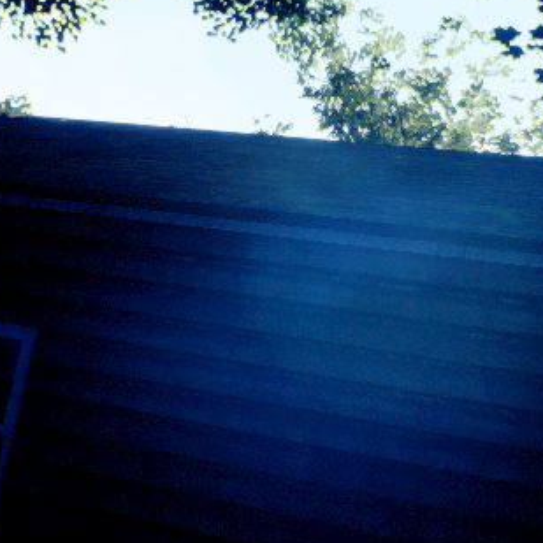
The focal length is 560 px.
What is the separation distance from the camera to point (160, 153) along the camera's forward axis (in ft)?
17.7

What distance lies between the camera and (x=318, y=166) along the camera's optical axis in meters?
5.15

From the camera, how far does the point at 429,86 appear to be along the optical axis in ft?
78.7

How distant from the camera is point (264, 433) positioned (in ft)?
13.5

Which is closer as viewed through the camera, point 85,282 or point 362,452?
point 362,452

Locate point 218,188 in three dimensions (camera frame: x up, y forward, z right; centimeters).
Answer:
(51, 342, -31)

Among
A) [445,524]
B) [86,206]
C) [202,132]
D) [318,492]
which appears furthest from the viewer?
[202,132]

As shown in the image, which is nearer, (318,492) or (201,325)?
(318,492)

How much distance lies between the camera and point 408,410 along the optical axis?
12.6 feet

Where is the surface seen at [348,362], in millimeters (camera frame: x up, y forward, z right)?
(-622, 3981, 546)

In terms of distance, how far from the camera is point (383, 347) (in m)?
3.92

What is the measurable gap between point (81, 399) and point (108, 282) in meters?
0.88

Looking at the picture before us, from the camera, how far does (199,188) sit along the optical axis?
11.1 feet

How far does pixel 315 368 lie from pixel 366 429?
53 cm

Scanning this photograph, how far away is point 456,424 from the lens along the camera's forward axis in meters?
3.75

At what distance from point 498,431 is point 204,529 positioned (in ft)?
6.89

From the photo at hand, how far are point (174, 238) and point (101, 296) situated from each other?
724mm

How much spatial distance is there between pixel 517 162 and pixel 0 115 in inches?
371

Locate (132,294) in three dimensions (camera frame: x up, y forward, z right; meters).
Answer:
(-0.15, 4.50, -1.04)

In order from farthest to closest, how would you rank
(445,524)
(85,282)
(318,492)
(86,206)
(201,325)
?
(85,282) > (201,325) > (318,492) > (445,524) > (86,206)

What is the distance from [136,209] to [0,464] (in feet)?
8.59

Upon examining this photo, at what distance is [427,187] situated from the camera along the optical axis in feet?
13.3

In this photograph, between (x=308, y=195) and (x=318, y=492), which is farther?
(x=318, y=492)
